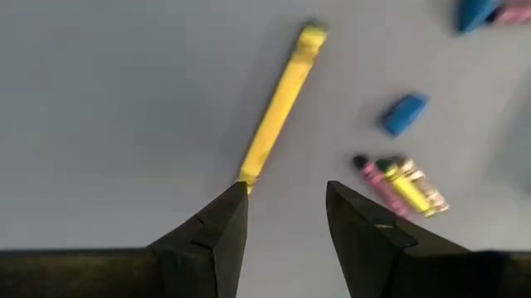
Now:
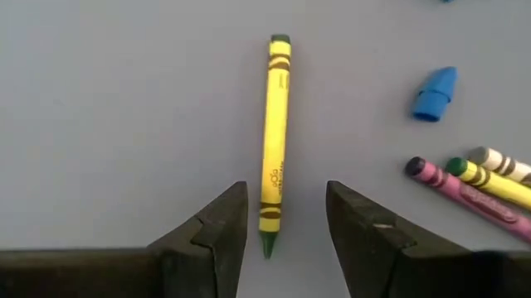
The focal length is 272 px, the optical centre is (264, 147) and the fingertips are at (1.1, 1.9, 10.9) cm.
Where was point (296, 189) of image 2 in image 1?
[272, 166]
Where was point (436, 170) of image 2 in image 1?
[374, 168]
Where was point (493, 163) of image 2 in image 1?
[406, 168]
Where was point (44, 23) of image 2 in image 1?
out of view
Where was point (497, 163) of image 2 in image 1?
[408, 168]
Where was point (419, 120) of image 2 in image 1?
[382, 131]
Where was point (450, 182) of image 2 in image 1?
[378, 176]
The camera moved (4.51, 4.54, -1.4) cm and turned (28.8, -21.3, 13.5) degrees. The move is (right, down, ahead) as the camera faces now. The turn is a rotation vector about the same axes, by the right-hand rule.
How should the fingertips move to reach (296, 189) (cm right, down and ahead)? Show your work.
Match in image 1: (272, 166)
Lens distortion: small
Without the rotation = (272, 166) rotated by (-28.8, 21.3, -13.5) degrees = (419, 315)
Shift in y = 315 - 189 = 126 px
Pixels from centre = 315 - 147 = 168 px
Depth = (focal length · move down - pixels from centre · move ahead) / shift = (272 · 4.54 - 168 · (-1.4)) / 126 = (1234.88 - (-235.2)) / 126 = 1470.08 / 126 = 11.7 cm
Right of the camera = (x - centre x) · depth / focal length = (296 - 264) · 11.7 / 272 = 1.4 cm
Down from the camera = (y - centre y) · depth / focal length = (189 - 147) · 11.7 / 272 = 1.8 cm
Offset = (right, down, depth) - fingertips = (1.4, 1.8, 11.7) - (1.1, 1.9, 10.9) = (0.3, -0.1, 0.8) cm
Is that point where the fingertips would close? maybe
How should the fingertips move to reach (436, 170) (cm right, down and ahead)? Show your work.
Match in image 1: (374, 168)
Lens distortion: small
Without the rotation = (374, 168) rotated by (-28.8, 21.3, -13.5) degrees = (587, 298)
Shift in x = 587 - 436 = 151 px
Pixels from centre = 587 - 264 = 323 px
Depth = (focal length · move right - pixels from centre · move ahead) / shift = (272 · 4.51 - 323 · (-1.4)) / 151 = (1226.72 - (-452.2)) / 151 = 1678.92 / 151 = 11.1 cm
Right of the camera = (x - centre x) · depth / focal length = (436 - 264) · 11.1 / 272 = 7.0 cm
Down from the camera = (y - centre y) · depth / focal length = (170 - 147) · 11.1 / 272 = 0.9 cm
Offset = (right, down, depth) - fingertips = (7.0, 0.9, 11.1) - (1.1, 1.9, 10.9) = (5.9, -1.0, 0.2) cm
Is that point where the fingertips would close? no
